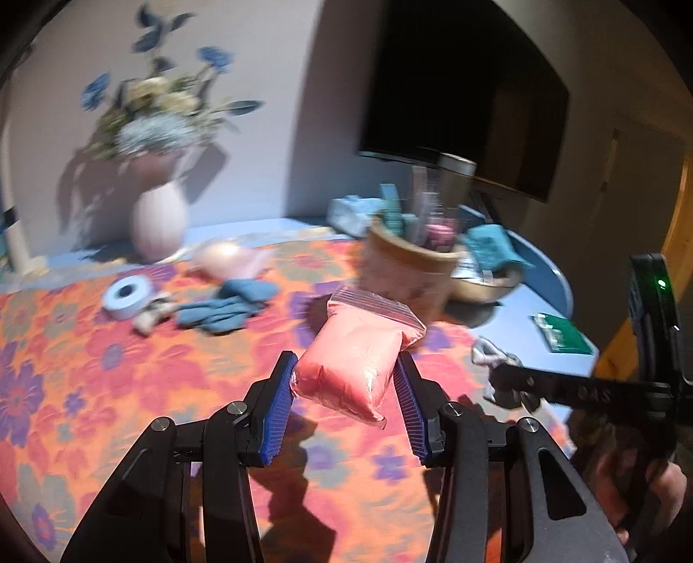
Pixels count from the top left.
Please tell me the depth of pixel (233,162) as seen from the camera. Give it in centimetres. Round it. 43 centimetres
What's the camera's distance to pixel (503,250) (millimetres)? 337 millimetres
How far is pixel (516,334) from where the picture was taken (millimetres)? 340 millimetres
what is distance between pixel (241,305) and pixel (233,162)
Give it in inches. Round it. 12 inches
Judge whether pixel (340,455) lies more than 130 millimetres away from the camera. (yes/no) yes
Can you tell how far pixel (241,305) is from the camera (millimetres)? 271 millimetres
